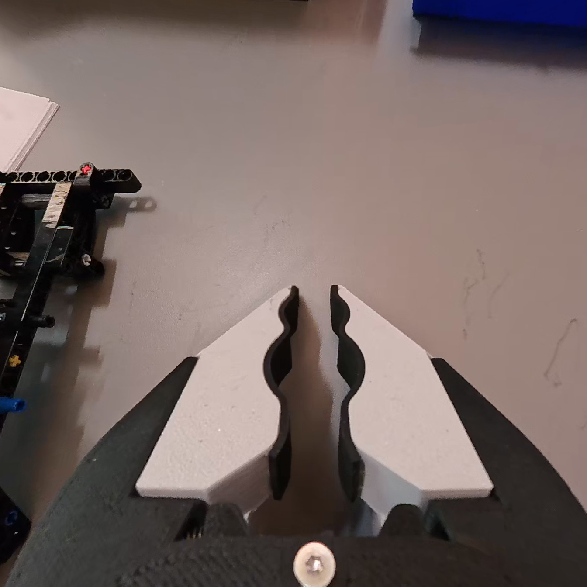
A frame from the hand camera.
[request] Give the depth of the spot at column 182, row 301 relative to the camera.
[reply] 16.5cm
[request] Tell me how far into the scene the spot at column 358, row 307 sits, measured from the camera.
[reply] 11.5cm
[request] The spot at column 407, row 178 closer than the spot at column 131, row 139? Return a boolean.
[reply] true
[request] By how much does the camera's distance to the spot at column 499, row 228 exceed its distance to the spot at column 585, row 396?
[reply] 2.9cm
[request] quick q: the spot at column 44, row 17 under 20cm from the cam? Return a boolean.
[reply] false
